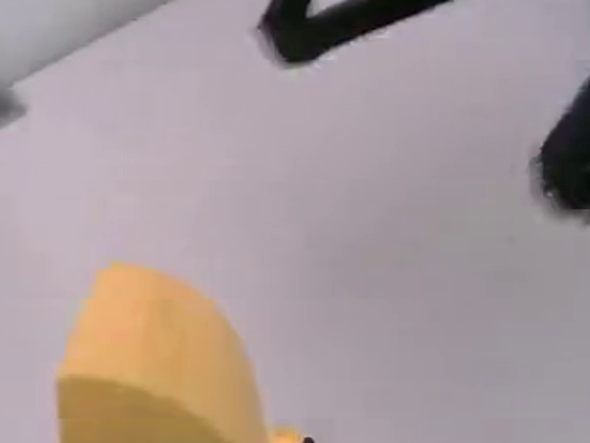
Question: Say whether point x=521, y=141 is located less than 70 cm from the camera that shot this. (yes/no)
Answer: yes

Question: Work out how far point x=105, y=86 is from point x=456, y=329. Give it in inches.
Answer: 10.3 in

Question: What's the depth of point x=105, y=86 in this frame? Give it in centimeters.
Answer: 45.5 cm

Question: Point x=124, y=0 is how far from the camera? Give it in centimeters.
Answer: 51.2 cm

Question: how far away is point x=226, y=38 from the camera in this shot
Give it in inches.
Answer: 19.2 in

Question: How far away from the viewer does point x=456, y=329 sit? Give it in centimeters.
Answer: 34.0 cm

